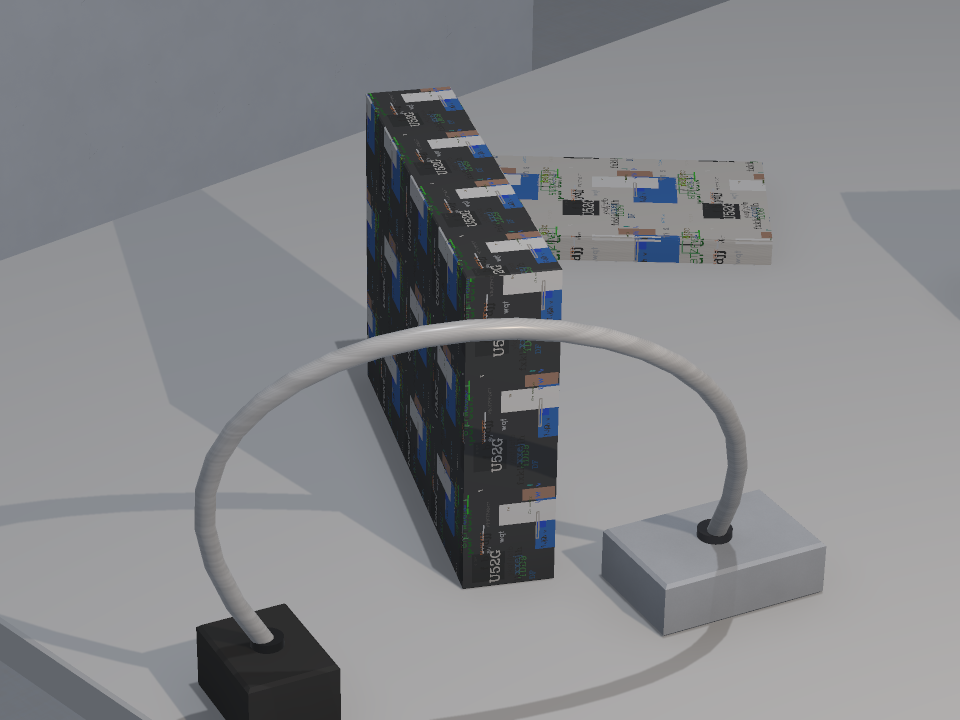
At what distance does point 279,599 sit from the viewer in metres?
1.624

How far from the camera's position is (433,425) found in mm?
1669

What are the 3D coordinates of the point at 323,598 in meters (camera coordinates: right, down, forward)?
(-0.088, 0.134, 1.626)

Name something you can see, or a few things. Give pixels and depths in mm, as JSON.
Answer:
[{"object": "book", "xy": [645, 208], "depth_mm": 2051}]

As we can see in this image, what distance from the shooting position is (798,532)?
5.351 ft

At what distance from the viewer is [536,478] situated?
1613 mm

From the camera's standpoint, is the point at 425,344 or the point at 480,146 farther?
the point at 480,146

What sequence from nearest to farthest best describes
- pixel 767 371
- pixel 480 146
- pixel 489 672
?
pixel 489 672
pixel 480 146
pixel 767 371

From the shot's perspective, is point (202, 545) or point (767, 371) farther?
point (767, 371)

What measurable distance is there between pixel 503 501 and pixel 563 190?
506mm

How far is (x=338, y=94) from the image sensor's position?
3387mm

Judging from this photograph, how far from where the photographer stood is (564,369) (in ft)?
6.145

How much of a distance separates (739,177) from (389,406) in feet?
1.384

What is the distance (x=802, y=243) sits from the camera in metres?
2.046

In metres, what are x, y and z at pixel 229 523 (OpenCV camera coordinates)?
(-0.147, 0.096, 1.697)

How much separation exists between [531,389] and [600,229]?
45.0cm

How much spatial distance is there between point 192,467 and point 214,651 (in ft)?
0.861

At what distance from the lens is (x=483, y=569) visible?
1.632 m
